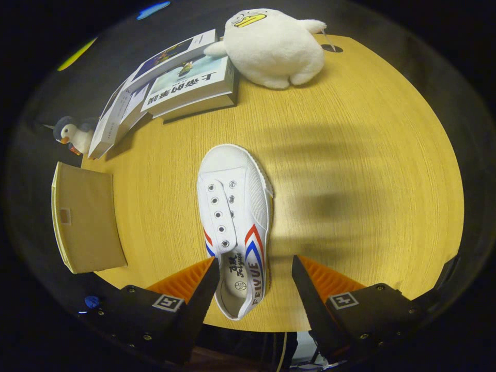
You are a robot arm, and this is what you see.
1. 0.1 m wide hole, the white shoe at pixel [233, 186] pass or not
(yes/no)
Yes.
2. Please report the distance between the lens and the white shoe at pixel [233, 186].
Approx. 0.19 m.
